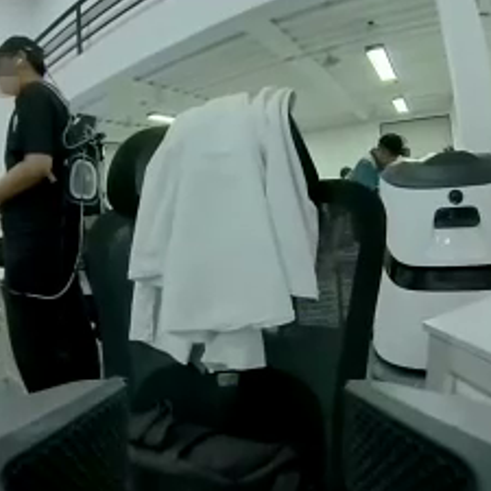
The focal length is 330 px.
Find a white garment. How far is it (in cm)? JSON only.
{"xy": [223, 256], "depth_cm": 41.6}
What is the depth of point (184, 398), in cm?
50.0
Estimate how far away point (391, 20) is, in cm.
285.1
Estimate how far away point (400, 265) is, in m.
1.208
